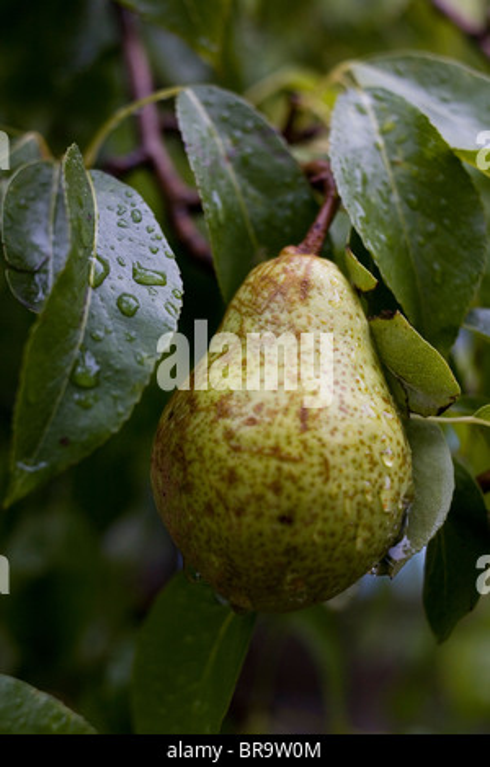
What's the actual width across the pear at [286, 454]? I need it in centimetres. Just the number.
5.8
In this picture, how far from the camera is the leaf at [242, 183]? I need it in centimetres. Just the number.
36.6
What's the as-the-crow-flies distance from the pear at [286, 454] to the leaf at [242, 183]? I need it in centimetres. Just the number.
11.1
